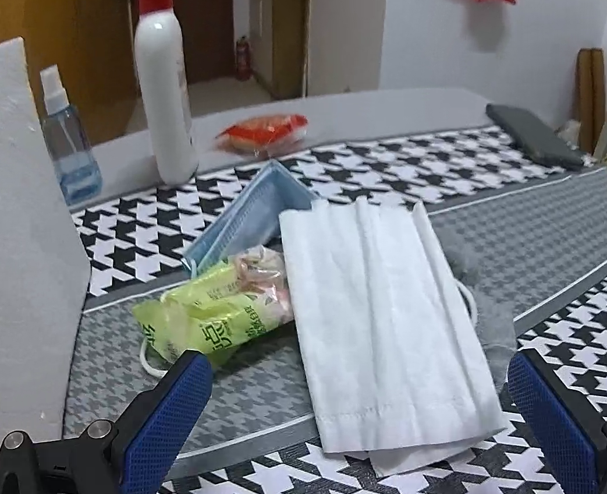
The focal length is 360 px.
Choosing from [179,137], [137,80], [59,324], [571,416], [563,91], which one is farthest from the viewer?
[137,80]

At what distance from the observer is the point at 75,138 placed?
26.9cm

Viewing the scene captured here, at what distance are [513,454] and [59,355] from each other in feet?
0.741

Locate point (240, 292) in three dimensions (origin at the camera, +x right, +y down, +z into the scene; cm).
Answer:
(-2.9, 2.1, 16.4)

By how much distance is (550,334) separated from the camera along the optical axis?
0.162 m

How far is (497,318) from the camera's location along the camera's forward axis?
140 mm

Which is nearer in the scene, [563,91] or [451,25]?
[451,25]

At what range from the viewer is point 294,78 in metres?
2.614

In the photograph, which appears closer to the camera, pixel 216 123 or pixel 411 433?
pixel 411 433

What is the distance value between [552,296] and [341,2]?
1.626 meters

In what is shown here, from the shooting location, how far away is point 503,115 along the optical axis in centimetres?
39.4

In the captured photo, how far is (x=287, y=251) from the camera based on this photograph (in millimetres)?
173

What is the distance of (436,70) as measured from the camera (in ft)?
4.183

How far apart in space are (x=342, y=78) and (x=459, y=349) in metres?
1.632

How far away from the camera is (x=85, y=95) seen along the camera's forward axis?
150.3cm

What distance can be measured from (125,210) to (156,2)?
16.9 cm

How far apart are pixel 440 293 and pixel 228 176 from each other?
215 mm

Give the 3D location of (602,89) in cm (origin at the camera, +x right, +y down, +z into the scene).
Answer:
(177.5, -99.1, 145.4)

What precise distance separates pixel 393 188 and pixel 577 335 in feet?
0.580

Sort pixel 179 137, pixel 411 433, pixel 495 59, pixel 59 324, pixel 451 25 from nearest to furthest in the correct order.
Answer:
pixel 411 433 < pixel 59 324 < pixel 179 137 < pixel 451 25 < pixel 495 59

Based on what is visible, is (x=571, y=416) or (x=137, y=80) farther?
(x=137, y=80)

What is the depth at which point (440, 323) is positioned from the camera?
0.142 meters

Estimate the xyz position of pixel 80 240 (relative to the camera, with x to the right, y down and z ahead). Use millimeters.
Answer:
(-150, -4, 205)
